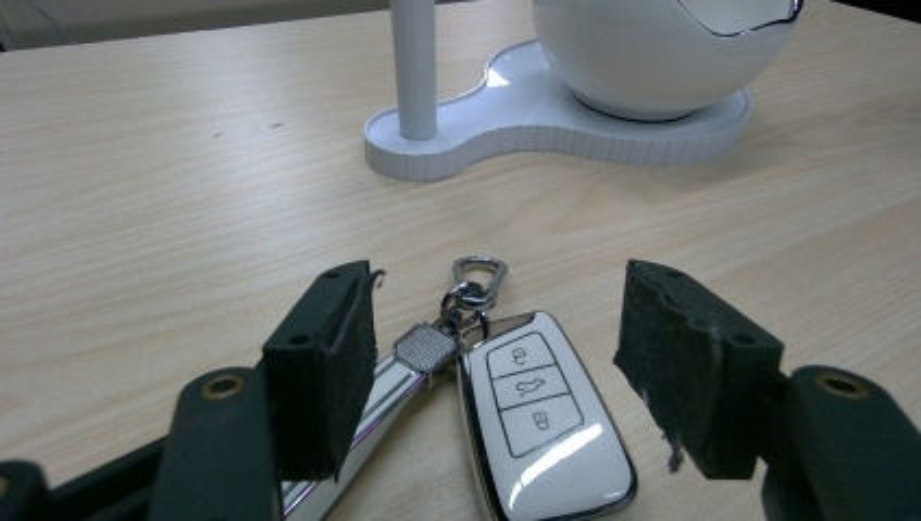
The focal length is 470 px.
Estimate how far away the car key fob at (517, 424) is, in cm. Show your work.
Real size: about 3.8 cm
Edges: (471, 435), (602, 405)
Apparent size = sqrt((602 - 471)^2 + (435 - 405)^2) = 134 px
Depth = focal length * real size / apparent size = 470 * 3.8 / 134 = 13.3 cm
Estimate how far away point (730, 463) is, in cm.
7.3
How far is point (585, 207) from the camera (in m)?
0.231
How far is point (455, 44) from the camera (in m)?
0.384
